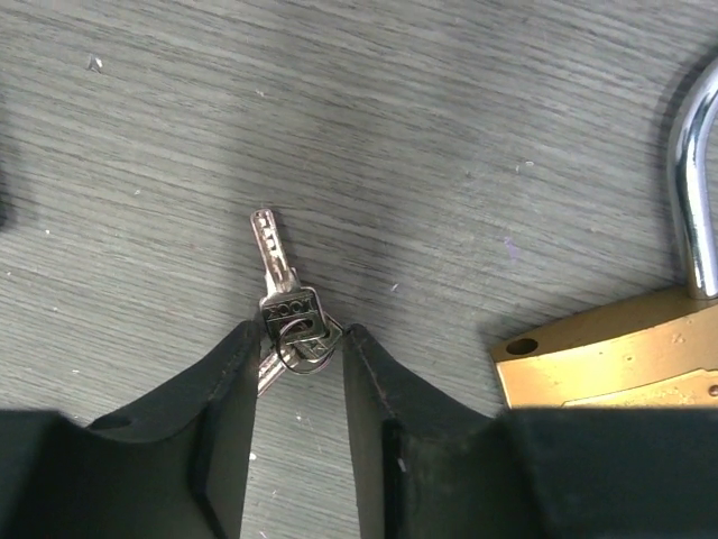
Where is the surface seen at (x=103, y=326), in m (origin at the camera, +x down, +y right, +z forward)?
(0.018, -0.083, 0.149)

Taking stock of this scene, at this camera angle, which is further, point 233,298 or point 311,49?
point 233,298

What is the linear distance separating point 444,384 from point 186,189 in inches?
3.89

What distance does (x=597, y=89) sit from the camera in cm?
12.8

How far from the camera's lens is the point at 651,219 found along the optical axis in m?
0.139

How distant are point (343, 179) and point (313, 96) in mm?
23

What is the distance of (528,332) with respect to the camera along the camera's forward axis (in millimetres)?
148

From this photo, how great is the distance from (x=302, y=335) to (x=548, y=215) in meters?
0.077

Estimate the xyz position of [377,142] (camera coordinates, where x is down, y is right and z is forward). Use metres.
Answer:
(-0.034, 0.005, 0.131)

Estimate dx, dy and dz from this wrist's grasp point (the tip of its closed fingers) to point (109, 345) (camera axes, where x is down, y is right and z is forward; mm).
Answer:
(5, -63, 4)

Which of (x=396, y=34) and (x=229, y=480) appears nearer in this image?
(x=229, y=480)

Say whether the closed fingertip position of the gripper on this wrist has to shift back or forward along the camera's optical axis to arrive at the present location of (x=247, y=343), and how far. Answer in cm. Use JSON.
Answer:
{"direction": "back", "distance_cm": 2.8}

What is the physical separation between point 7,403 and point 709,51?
0.769 feet

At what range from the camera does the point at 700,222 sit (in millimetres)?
131

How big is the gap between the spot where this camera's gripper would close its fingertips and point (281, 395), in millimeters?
25

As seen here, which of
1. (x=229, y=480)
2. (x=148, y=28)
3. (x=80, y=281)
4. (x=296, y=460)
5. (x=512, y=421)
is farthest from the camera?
(x=296, y=460)

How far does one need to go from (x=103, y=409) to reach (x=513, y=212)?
14.8 cm

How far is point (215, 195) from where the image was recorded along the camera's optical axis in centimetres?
13.6

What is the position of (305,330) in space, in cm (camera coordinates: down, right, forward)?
(1.8, -1.6, 14.4)

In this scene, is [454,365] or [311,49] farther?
[454,365]

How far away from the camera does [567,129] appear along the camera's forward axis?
5.16 inches

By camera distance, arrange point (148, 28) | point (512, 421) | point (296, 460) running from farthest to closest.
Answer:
1. point (296, 460)
2. point (148, 28)
3. point (512, 421)

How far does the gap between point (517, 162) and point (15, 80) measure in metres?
0.139

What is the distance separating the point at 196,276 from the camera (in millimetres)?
144

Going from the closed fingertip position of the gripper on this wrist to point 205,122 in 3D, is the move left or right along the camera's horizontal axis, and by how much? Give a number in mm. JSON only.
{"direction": "left", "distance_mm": 23}

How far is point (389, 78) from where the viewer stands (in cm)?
12.6

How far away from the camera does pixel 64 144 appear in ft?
0.426
